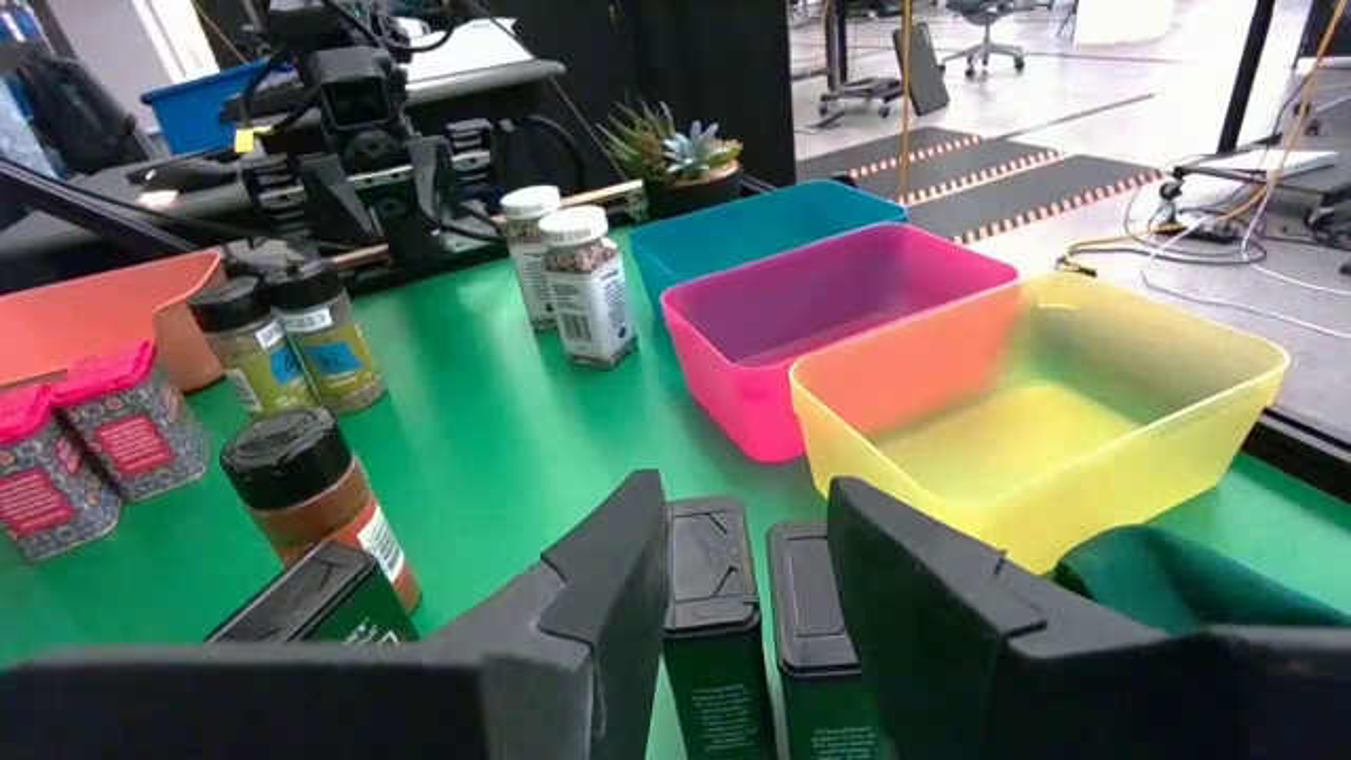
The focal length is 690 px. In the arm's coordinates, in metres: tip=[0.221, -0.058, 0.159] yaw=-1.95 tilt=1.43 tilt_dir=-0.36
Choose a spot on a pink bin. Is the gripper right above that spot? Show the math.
Pink bin: pixel (763, 313)
Spot straight below the gripper: below the picture
Error right in the picture ≈ 0.026 m
Error up in the picture ≈ 0.348 m
Picture right, in the arm's axes = (cos(yaw), sin(yaw)) = (cos(-1.95), sin(-1.95)) = (-0.370, -0.929)
Picture up, in the arm's axes = (-sin(yaw), cos(yaw)) = (0.929, -0.370)
Move = error right × picture right + error up × picture up = 0.026 × (-0.370, -0.929) + 0.348 × (0.929, -0.370) = (0.314, -0.153) m
Goal = tip + move = (0.221, -0.058) + (0.314, -0.153) = (0.535, -0.211) m
Length of the move = √(0.314² + (-0.153)²) = 0.349 m
Lined up (within 0.02 m)? 0.349 ≥ 0.02, so no
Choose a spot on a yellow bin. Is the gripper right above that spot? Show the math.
Yellow bin: pixel (1043, 410)
Spot straight below the gripper: below the picture
Error right in the picture ≈ 0.171 m
Error up in the picture ≈ 0.243 m
Picture right, in the arm's axes = (cos(yaw), sin(yaw)) = (cos(-1.95), sin(-1.95)) = (-0.370, -0.929)
Picture up, in the arm's axes = (-sin(yaw), cos(yaw)) = (0.929, -0.370)
Move = error right × picture right + error up × picture up = 0.171 × (-0.370, -0.929) + 0.243 × (0.929, -0.370) = (0.162, -0.249) m
Goal = tip + move = (0.221, -0.058) + (0.162, -0.249) = (0.383, -0.307) m
Length of the move = √(0.162² + (-0.249)²) = 0.297 m
Lined up (within 0.02 m)? 0.297 ≥ 0.02, so no
